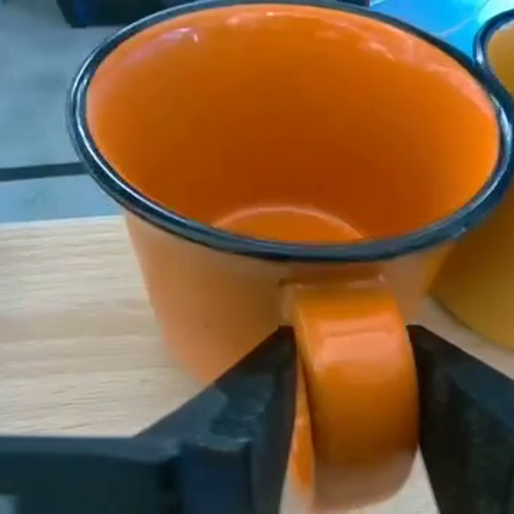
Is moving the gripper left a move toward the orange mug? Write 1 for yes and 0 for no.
1

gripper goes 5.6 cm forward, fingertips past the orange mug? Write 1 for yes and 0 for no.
0

